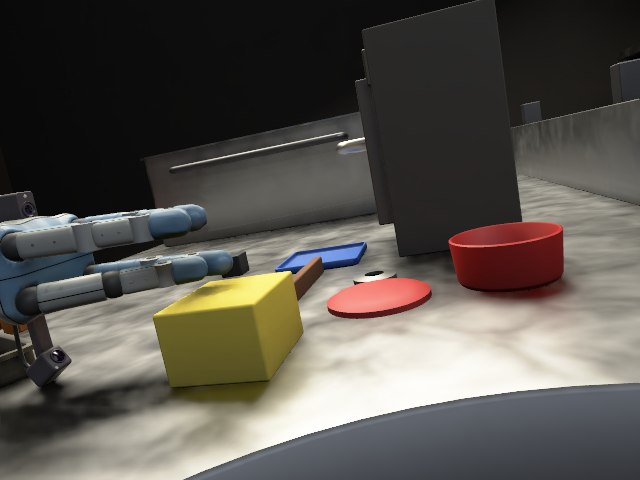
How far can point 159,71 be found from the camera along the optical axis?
352.0 centimetres

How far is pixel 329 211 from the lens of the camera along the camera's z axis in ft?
3.510

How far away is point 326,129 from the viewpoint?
1.038 meters

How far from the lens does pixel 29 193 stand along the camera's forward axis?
0.339 m

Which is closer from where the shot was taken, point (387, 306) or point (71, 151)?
point (387, 306)

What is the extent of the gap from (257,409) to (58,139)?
417.2 centimetres

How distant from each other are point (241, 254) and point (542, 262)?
394 mm

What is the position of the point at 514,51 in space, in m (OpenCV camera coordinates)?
(1.222, -1.185, 3.018)

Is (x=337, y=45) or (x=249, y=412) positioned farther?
(x=337, y=45)

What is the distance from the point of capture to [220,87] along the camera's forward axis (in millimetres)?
3448

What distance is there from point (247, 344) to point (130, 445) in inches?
3.18

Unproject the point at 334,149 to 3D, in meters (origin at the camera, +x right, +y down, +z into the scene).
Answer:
(0.031, -0.196, 1.042)

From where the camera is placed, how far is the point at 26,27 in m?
3.673

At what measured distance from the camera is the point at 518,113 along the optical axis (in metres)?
3.079

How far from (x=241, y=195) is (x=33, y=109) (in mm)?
3521

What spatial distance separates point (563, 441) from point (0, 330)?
2.152 feet

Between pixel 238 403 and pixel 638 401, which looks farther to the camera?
pixel 238 403

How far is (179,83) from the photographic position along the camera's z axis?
11.500 ft

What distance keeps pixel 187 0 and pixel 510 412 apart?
12.556 ft

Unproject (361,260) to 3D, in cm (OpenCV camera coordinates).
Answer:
(5.1, 2.5, 59.2)

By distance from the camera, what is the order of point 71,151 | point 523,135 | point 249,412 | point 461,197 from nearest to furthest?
point 249,412 < point 461,197 < point 523,135 < point 71,151

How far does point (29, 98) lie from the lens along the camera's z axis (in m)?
3.780

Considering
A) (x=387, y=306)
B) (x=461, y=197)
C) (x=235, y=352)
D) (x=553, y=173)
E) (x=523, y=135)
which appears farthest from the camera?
(x=523, y=135)
